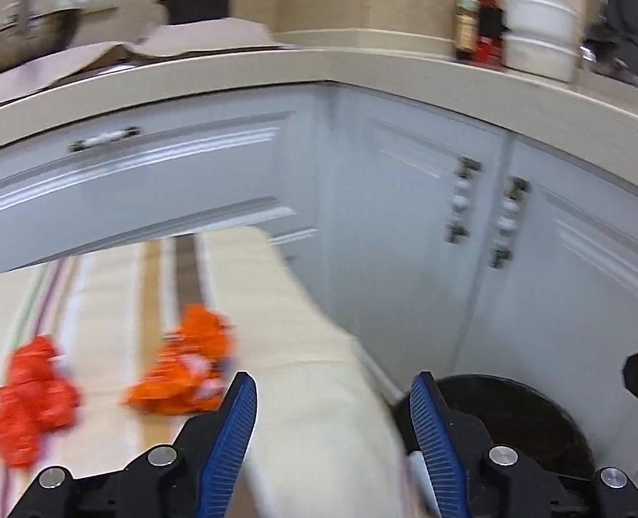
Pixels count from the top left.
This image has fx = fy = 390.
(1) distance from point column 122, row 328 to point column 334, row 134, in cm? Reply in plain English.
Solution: Best guess: 57.2 cm.
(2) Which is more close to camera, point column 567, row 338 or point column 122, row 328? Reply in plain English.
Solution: point column 122, row 328
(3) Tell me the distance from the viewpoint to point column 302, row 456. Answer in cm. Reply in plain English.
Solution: 19.0 cm, roughly.
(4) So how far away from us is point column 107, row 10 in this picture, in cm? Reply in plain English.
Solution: I'd estimate 80.8 cm.
